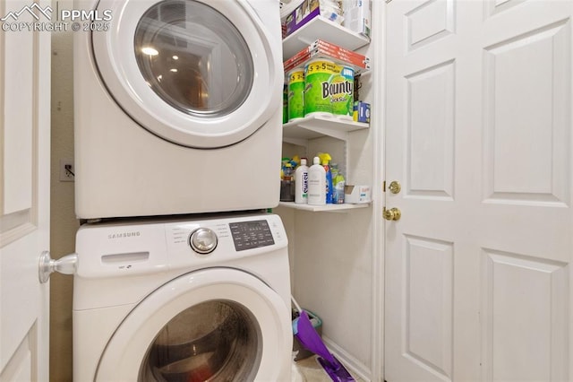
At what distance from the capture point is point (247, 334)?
986mm

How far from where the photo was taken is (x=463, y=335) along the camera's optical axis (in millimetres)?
1127

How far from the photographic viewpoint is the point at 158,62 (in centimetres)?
87

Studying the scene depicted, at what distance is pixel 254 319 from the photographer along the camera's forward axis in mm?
907

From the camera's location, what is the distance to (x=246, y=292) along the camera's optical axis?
34.0 inches

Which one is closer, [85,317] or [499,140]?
[85,317]

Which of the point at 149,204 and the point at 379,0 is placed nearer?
the point at 149,204

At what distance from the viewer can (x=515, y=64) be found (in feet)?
3.21

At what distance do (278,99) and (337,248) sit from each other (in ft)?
3.38

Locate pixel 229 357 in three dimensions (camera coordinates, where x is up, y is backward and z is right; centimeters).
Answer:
(-64, -102, -22)

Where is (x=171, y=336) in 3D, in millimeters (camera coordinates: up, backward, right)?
(-505, -918, -399)

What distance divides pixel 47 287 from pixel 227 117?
662 millimetres

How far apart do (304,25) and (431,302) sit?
1478mm

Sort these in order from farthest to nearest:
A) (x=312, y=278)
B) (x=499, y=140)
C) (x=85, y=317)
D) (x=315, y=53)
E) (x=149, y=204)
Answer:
(x=312, y=278), (x=315, y=53), (x=499, y=140), (x=149, y=204), (x=85, y=317)

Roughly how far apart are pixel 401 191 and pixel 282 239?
722mm

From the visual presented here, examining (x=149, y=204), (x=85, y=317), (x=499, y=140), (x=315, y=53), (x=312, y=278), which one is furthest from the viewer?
(x=312, y=278)

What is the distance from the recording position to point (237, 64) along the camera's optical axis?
1.00m

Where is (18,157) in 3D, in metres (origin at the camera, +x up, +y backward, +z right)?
(0.05, -0.39, -0.40)

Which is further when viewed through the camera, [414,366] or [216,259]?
[414,366]

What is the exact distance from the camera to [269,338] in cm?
91

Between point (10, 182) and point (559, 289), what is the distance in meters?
1.45

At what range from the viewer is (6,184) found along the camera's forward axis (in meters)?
0.34

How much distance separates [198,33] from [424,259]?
135cm
